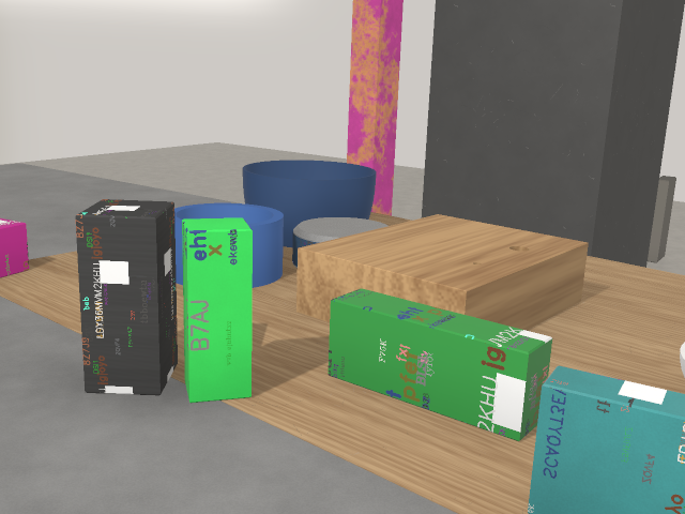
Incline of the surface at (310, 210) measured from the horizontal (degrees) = 83
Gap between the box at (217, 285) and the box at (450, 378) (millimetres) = 46
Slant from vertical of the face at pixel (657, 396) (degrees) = 90
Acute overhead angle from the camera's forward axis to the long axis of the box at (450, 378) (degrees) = 54
